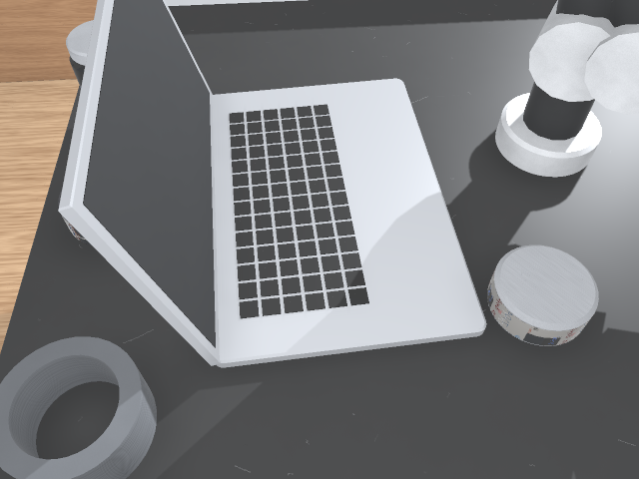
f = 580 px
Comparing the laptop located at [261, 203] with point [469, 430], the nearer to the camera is point [469, 430].
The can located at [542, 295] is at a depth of 47.5 cm.
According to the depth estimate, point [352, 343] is 47.5 cm from the camera.
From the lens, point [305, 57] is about 73.0 cm away.
